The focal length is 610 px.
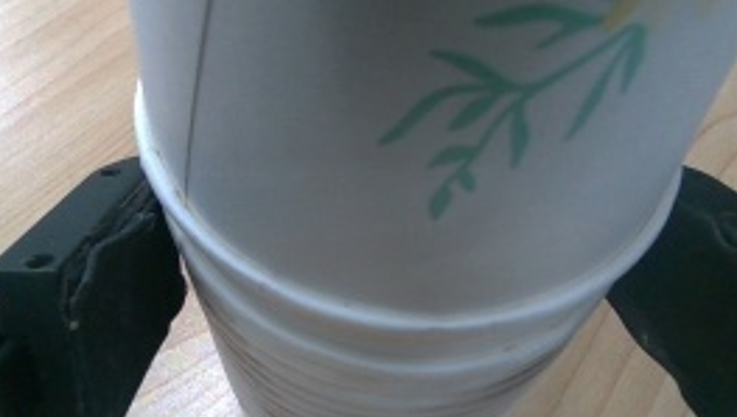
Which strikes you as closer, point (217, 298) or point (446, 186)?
point (446, 186)

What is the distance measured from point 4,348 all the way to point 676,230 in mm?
87

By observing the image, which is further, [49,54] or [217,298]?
[49,54]

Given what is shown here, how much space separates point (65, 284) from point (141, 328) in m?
0.019

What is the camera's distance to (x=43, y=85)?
9.09 inches

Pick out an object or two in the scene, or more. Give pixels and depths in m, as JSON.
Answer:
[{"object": "white paper cup", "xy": [432, 76], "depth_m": 0.042}]

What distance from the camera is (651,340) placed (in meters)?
0.091

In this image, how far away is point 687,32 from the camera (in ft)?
0.142

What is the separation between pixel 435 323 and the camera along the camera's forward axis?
0.061 m

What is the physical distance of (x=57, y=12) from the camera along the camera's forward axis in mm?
255

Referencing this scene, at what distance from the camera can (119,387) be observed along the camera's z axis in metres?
0.083

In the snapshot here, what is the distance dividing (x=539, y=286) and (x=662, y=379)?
14.1 centimetres

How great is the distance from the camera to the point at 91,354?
75 millimetres

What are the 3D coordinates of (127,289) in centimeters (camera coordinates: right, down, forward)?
(-3.3, 1.1, 8.3)

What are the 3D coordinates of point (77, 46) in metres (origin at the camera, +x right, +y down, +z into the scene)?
(-0.119, -0.066, 0.244)

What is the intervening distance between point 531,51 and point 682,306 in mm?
60

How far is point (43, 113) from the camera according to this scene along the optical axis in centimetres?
22.2

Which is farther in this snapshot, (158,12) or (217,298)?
(217,298)
